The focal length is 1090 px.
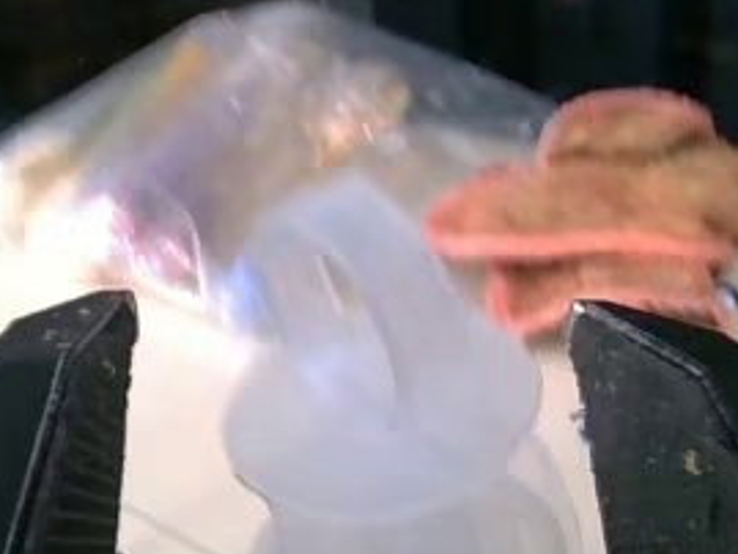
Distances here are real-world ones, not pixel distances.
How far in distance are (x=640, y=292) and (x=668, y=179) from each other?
0.08 meters

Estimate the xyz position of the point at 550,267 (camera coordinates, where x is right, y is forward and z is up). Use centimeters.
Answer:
(8.7, 54.7, 0.5)

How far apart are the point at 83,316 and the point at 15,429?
18 millimetres

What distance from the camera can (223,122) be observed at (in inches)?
26.85

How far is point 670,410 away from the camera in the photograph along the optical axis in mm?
84

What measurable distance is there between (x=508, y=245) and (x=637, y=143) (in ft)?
0.29

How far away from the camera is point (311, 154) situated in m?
0.66

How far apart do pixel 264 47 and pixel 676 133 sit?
0.28 meters

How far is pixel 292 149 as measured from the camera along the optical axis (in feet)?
2.17

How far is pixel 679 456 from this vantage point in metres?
0.08

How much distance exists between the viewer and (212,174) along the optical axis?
0.65 metres

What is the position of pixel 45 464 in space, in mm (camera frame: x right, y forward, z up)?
(-21, 69, -12)

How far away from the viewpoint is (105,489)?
8.1 centimetres

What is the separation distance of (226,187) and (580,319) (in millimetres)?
551

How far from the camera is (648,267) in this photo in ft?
1.72

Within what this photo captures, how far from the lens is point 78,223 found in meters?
0.61

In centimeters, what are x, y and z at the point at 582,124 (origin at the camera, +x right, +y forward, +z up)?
(10.9, 58.4, 7.9)
